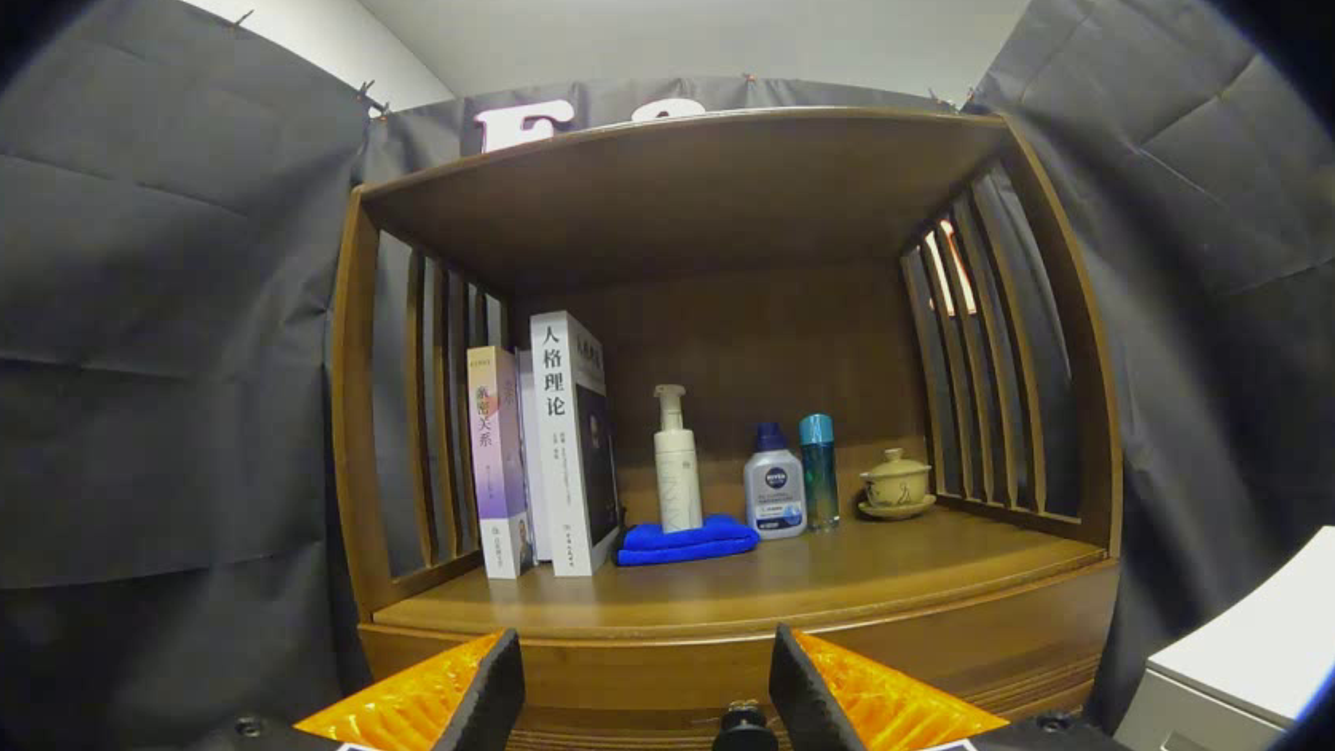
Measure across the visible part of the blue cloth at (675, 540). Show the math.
True size ≈ 12.7 cm
Edge pixels: (622, 547), (755, 531)
Size in pixels = √((755 − 622)² + (547 − 531)²) = 134 px
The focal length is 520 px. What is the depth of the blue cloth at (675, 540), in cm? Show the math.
Depth = focal length × true size / size in pixels = 520 × 12.7 / 134 = 49.3 cm
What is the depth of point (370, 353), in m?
0.364
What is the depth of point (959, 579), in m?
0.306
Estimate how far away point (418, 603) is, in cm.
35.6
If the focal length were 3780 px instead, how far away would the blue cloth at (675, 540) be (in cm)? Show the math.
Depth = focal length × true size / size in pixels = 3780 × 12.7 / 134 = 358.3 cm
